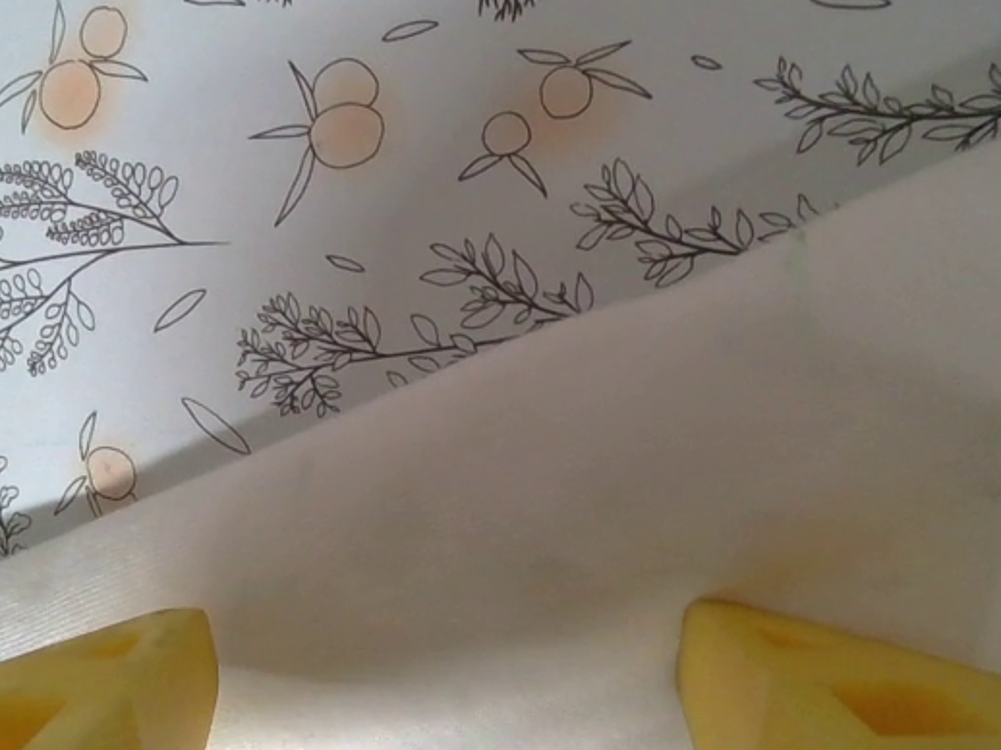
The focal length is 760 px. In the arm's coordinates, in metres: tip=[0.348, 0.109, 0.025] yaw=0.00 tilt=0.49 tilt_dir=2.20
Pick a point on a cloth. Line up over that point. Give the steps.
Cloth: at (445, 580)
Spot straight below the gripper: (469, 613)
Gap right in the picture ≈ -0.004 m
Gap up in the picture ≈ 0.004 m
Picture right, in the arm's axes = (cos(yaw), sin(yaw)) = (cos(0.00), sin(0.00)) = (1.000, 0.000)
Picture up, in the arm's axes = (-sin(yaw), cos(yaw)) = (0.000, 1.000)
Move = gap right × picture right + gap up × picture up = -0.004 × (1.000, 0.000) + 0.004 × (0.000, 1.000) = (-0.004, 0.004) m
Target = tip + move = (0.348, 0.109) + (-0.004, 0.004) = (0.344, 0.113) m
Length of the move = √((-0.004)² + 0.004²) = 0.006 m
Already lined up (within 0.02 m)? 0.006 < 0.02, so yes
